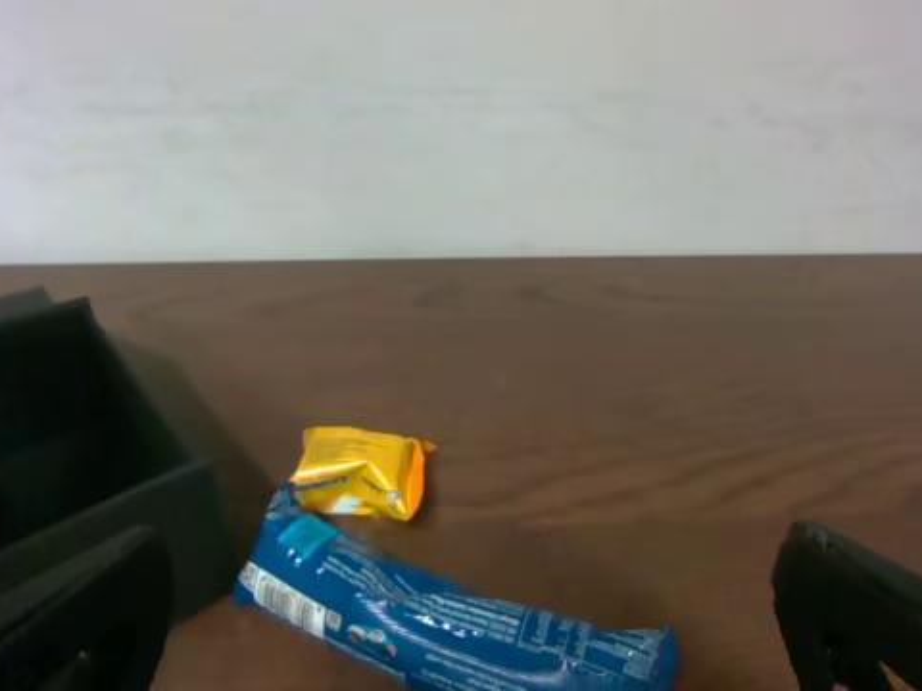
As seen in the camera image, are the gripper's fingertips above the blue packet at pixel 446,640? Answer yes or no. yes
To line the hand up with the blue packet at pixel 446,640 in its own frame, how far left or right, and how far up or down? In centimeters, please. left: 0.8 / down: 11.8
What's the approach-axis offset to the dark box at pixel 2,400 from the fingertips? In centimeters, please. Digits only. 22.6
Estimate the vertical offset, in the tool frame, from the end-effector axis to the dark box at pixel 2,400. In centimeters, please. down: 10.1
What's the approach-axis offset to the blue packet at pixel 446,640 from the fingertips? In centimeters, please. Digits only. 8.6
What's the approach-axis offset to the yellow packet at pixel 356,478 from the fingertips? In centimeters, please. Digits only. 18.0
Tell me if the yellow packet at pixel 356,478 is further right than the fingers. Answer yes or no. no
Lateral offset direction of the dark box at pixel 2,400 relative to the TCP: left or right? left
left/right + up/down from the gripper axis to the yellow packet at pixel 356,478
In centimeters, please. left: 5.7 / down: 11.8
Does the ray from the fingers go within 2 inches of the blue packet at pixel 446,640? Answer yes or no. no
